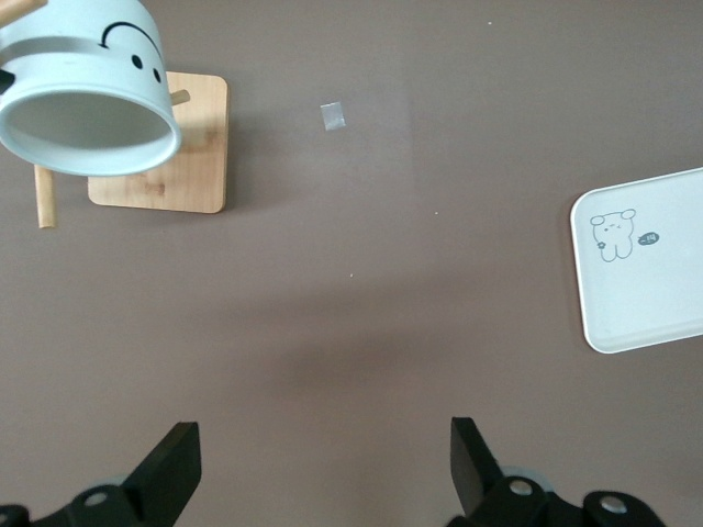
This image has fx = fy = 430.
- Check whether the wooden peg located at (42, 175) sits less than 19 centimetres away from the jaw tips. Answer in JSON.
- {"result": false}
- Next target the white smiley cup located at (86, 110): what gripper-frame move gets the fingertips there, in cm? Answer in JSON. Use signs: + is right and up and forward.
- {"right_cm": -17.1, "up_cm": 15.8, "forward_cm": 13.4}
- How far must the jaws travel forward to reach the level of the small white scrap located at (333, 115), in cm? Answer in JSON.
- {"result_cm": 37.6}
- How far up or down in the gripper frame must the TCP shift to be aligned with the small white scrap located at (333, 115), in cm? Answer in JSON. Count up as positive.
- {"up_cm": 21.7}
